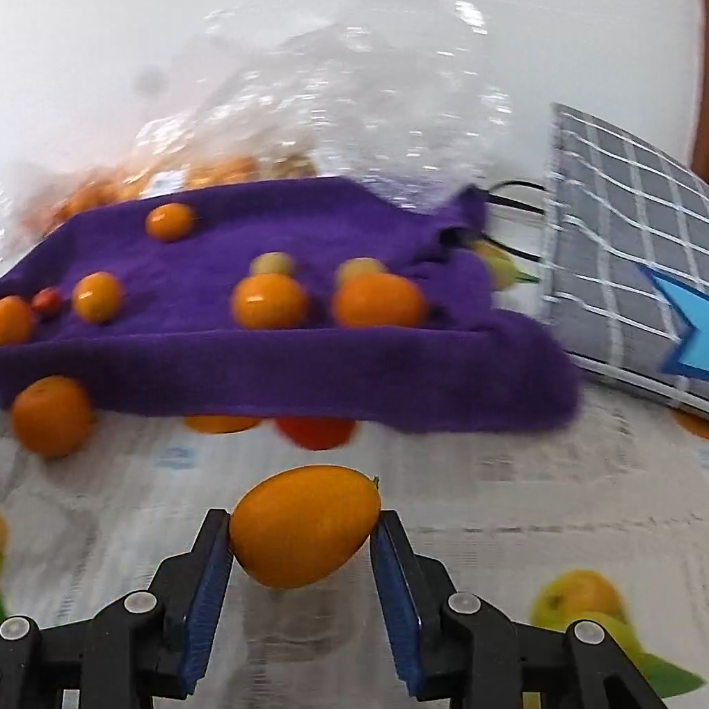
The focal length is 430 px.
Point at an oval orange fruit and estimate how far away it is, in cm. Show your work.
Pixel: (305, 526)
Opposite edges: (296, 467), (316, 583)
Size in the image = √((316 − 296)² + (583 − 467)²) = 118 px
True size ≈ 3.1 cm
Distance = focal length × true size / size in the image = 430 × 3.1 / 118 = 11.3 cm
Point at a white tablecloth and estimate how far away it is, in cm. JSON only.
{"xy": [502, 496], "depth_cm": 14.3}
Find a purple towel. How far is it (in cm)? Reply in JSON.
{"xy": [223, 351], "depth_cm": 16.8}
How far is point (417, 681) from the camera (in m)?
0.06
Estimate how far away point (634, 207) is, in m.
0.22
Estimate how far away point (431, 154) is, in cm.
26.4
